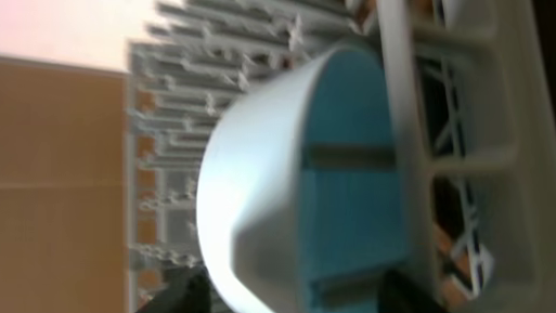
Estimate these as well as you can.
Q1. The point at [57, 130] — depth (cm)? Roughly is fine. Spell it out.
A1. Sixty-four centimetres.

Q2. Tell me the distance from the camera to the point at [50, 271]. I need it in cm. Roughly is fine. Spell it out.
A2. Sixty-one centimetres.

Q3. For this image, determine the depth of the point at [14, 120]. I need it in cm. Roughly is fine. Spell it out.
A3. Sixty-one centimetres.

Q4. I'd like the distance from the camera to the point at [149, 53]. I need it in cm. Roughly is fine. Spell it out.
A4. Fifty-three centimetres.

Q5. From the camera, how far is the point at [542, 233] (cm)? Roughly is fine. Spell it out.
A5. Ten centimetres.

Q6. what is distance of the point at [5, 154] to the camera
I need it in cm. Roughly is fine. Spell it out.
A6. Sixty centimetres.

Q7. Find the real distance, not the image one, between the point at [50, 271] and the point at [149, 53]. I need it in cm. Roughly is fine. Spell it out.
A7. Forty centimetres.

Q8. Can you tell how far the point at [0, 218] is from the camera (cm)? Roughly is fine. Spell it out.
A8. Fifty-eight centimetres.

